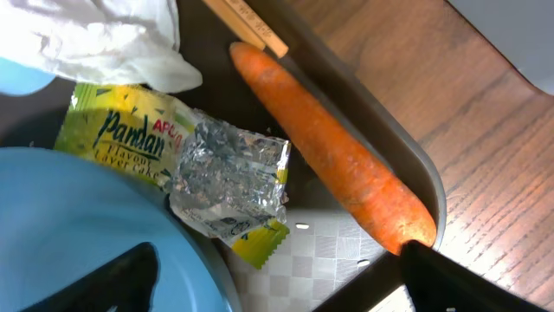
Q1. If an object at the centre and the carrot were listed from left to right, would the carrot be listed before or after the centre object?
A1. after

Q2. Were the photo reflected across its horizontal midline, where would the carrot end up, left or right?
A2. right

